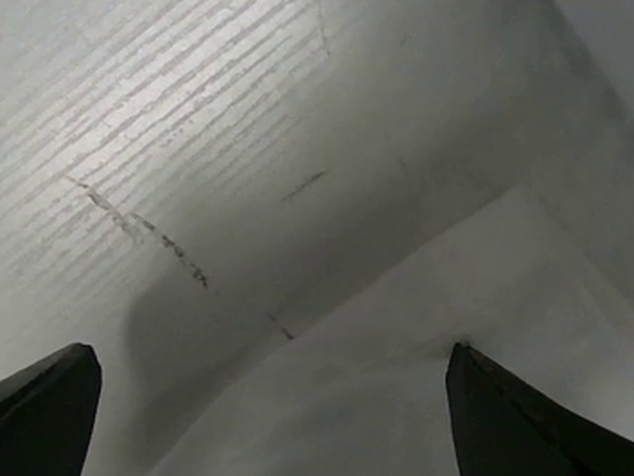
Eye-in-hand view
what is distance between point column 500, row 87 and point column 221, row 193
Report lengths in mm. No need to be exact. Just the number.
64

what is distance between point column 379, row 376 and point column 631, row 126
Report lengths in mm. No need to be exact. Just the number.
78

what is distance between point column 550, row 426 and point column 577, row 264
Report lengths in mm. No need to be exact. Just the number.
69

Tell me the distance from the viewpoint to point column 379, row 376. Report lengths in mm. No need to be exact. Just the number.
164

